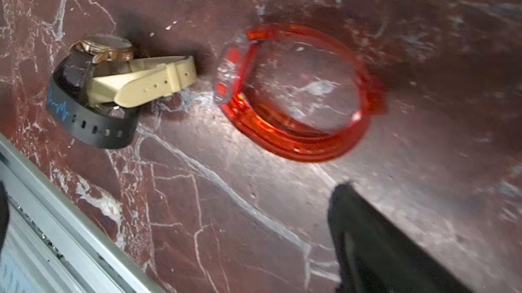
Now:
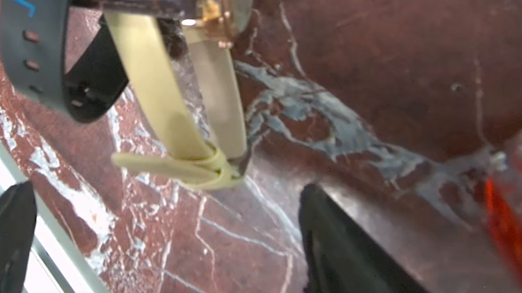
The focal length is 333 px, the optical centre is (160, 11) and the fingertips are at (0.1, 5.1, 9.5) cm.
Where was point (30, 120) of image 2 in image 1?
[71, 168]
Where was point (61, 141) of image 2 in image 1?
[87, 171]
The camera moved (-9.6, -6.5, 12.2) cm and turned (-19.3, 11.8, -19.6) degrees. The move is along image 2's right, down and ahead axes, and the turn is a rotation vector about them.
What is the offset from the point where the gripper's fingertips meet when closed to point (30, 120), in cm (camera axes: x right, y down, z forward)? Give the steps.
Same point in image 1: (71, 168)
Lens distortion: small, but non-square pixels can throw off triangulation
Depth by eye: about 16.8 cm
Right of the camera: about -6.6 cm
Down from the camera: about 5.2 cm
Offset = (right, down, depth) - fingertips = (-6.6, 5.2, 16.8) - (0.1, 5.1, 9.5) = (-6.7, 0.1, 7.3) cm
Would closing now pinch that exact spot? no
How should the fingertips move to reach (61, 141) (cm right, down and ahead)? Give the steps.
Same point in image 1: (87, 171)
Lens distortion: small
Without the rotation = (87, 171) rotated by (19.3, -11.8, 19.6) degrees = (-11, 13)
Shift in y = 13 - 141 = -128 px
Pixels from centre = 13 - 11 = 2 px
Depth = (focal length * move down - pixels from centre * move ahead) / shift = (333 * (-6.5) - 2 * 12.2) / (-128) = (-2164.5 - 24.4) / (-128) = -2188.9 / (-128) = 17.1 cm
Right of the camera: about -5.0 cm
Down from the camera: about 6.2 cm
Offset = (right, down, depth) - fingertips = (-5.0, 6.2, 17.1) - (0.1, 5.1, 9.5) = (-5.1, 1.1, 7.6) cm
Would closing now pinch that exact spot? no
